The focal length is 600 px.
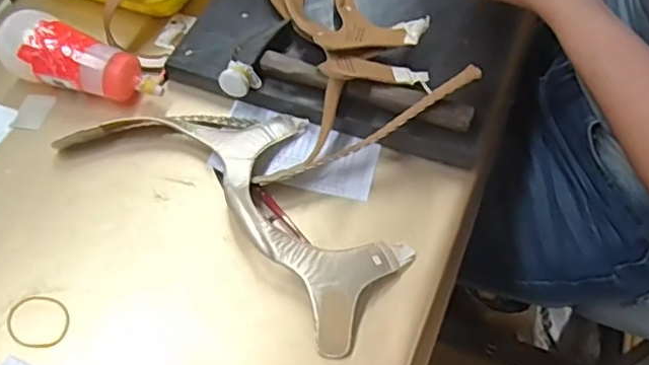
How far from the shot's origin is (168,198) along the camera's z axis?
50.6cm

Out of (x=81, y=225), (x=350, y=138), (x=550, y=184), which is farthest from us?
(x=550, y=184)

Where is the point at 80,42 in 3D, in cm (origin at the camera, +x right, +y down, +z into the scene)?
(-22.5, -12.9, 54.1)

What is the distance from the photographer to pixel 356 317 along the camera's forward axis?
0.44 meters

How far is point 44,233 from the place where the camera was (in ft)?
1.59

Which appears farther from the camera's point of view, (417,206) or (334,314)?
(417,206)

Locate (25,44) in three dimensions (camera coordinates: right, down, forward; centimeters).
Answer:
(-27.7, -12.8, 54.0)

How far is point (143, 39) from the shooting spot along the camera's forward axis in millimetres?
612

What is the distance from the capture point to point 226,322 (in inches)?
17.63

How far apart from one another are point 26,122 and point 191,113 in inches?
6.15

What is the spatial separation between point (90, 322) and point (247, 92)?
24.2 centimetres

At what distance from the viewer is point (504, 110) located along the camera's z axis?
0.59m

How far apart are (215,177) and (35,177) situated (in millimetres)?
160

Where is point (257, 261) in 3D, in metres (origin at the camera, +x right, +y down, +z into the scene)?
(-0.054, 0.062, 0.474)

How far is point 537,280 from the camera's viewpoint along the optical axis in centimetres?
63.0

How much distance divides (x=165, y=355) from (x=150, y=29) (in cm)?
34.9

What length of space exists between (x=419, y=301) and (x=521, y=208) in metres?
0.21

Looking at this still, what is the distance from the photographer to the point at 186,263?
47.4 centimetres

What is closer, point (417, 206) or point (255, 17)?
point (417, 206)

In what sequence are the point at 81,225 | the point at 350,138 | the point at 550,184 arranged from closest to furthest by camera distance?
the point at 81,225
the point at 350,138
the point at 550,184

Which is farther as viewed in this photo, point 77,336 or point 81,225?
point 81,225

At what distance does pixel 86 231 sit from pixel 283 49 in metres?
0.24

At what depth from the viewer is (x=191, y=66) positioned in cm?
55.9
